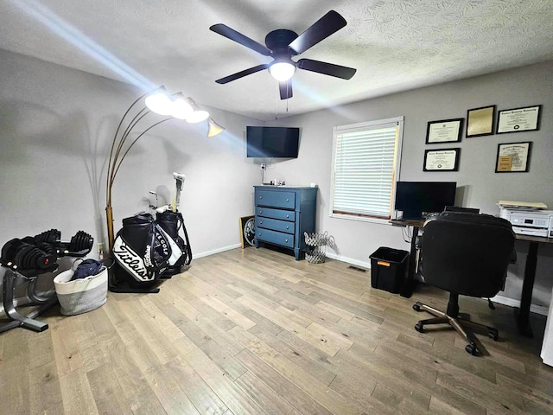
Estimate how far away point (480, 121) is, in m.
2.307
